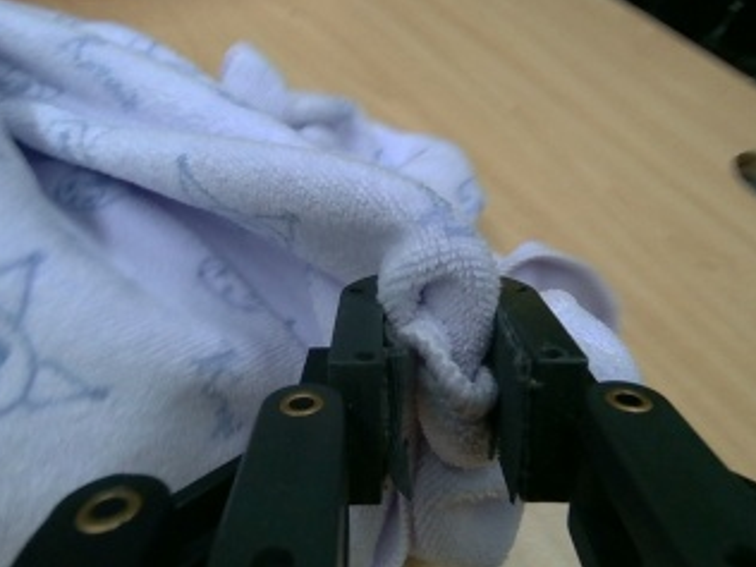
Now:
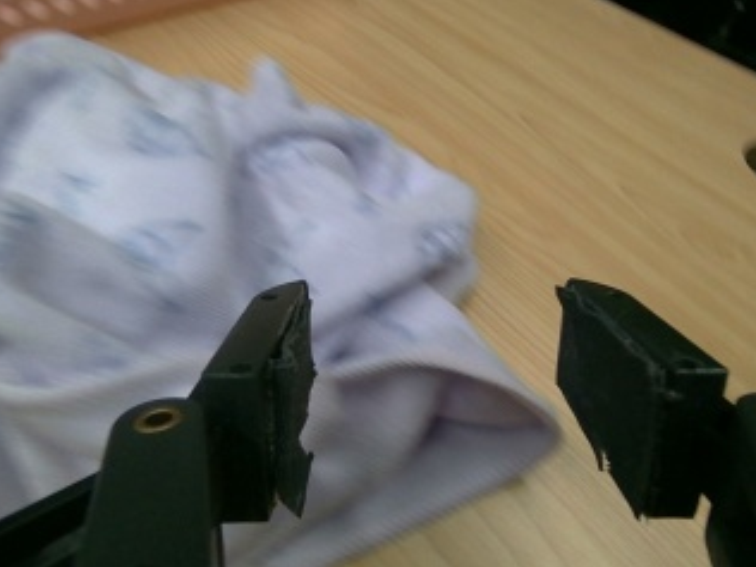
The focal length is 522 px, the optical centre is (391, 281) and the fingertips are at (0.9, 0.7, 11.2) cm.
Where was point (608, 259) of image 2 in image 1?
[591, 262]
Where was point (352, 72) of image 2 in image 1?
[344, 50]
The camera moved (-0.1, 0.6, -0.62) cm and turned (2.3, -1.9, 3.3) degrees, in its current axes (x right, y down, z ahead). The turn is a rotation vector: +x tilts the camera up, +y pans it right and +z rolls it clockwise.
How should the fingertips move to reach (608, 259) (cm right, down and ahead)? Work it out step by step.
In image 1: (591, 262)
Lens distortion: small
Without the rotation = (591, 262) rotated by (-2.3, 1.9, -3.3) degrees = (610, 271)
Parallax in y = 271 - 259 = 12 px
Pixels from centre = 271 - 281 = -10 px
Depth = (focal length * move down - pixels from centre * move ahead) / parallax = (522 * 0.6 - (-10) * (-0.62)) / 12 = (313.2 - 6.2) / 12 = 307 / 12 = 25.6 cm
Right of the camera = (x - centre x) * depth / focal length = (608 - 391) * 25.6 / 522 = 10.6 cm
Down from the camera = (y - centre y) * depth / focal length = (259 - 281) * 25.6 / 522 = -1.1 cm
From the fingertips = (right, down, depth) - fingertips = (10.6, -1.1, 25.6) - (0.9, 0.7, 11.2) = (9.7, -1.8, 14.4) cm
Between the fingers? no
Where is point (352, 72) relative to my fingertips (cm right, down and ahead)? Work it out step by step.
In image 1: (344, 50)
Lens distortion: small
Without the rotation = (344, 50) rotated by (-2.3, 1.9, -3.3) degrees = (350, 78)
Parallax in y = 78 - 72 = 6 px, too small to triangulate
Depth by eye: about 33.2 cm
Right of the camera = (x - centre x) * depth / focal length = (352 - 391) * 33.2 / 522 = -2.5 cm
Down from the camera = (y - centre y) * depth / focal length = (72 - 281) * 33.2 / 522 = -13.3 cm
From the fingertips = (right, down, depth) - fingertips = (-2.5, -13.3, 33.2) - (0.9, 0.7, 11.2) = (-3.4, -14.0, 22.0) cm
Between the fingers? no
